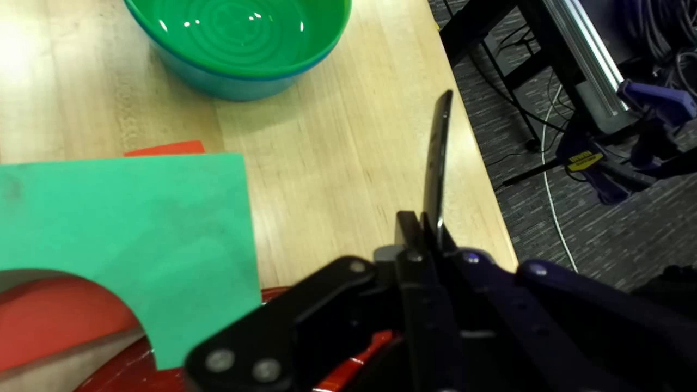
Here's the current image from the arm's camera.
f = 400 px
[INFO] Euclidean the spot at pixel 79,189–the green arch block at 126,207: 1.6 centimetres.
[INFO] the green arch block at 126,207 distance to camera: 14.2 centimetres.
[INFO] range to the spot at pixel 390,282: 12.1 centimetres.
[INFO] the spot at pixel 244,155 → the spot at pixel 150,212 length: 10.4 centimetres.
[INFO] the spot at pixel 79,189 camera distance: 14.0 centimetres.
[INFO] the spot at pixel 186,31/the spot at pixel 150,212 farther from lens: The spot at pixel 186,31.
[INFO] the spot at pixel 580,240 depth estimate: 171.1 centimetres.
